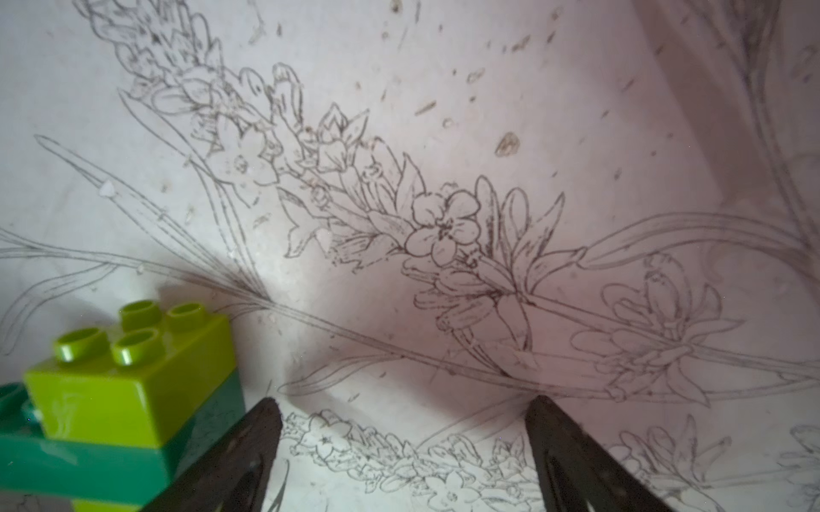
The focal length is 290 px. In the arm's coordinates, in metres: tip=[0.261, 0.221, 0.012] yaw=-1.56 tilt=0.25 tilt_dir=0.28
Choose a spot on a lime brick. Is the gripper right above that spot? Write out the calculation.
Lime brick: pixel (126, 379)
Where the gripper would land: (406, 402)
Gap right in the picture ~ -0.065 m
Gap up in the picture ~ 0.027 m
Picture right, in the arm's axes = (cos(yaw), sin(yaw)) = (cos(-1.56), sin(-1.56)) = (0.011, -1.000)
Picture up, in the arm's axes = (-sin(yaw), cos(yaw)) = (1.000, 0.011)
Move = gap right * picture right + gap up * picture up = -0.065 * (0.011, -1.000) + 0.027 * (1.000, 0.011) = (0.026, 0.065) m
Target = tip + move = (0.261, 0.221) + (0.026, 0.065) = (0.287, 0.286) m
Distance to move = sqrt(0.026**2 + 0.065**2) = 0.070 m
Lined up (within 0.02 m)? 0.070 >= 0.02, so no
